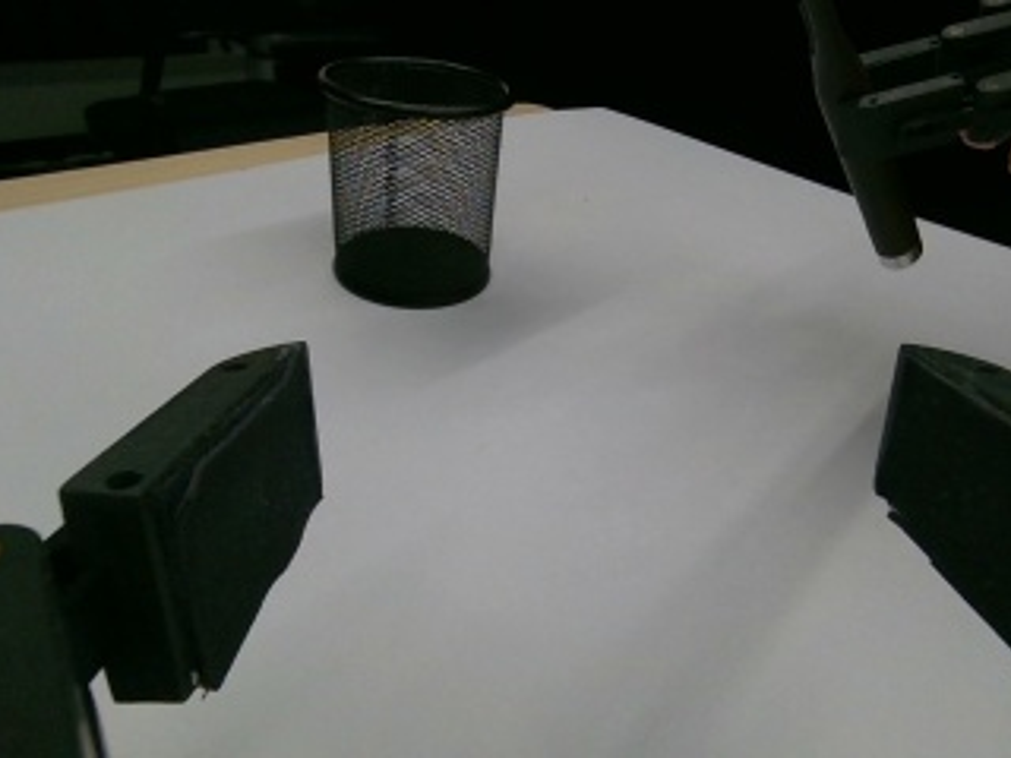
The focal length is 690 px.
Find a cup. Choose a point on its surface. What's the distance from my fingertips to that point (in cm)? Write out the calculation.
Where the fingertips would meet: pixel (616, 390), depth ≈ 11.2 cm
Cup: pixel (415, 108), depth ≈ 28.2 cm
Forward = object depth - fingertip depth = 28.2 - 11.2 = 17.0 cm
Right of the fingertips ≈ -6.8 cm
Down from the fingertips ≈ -11.3 cm
Straight-line distance = √(forward² + right² + down²) = √(17.0² + (-6.8)² + (-11.3)²) = 21.5 cm
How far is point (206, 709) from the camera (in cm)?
17.4
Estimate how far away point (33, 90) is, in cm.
137.1
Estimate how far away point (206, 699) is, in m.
0.175
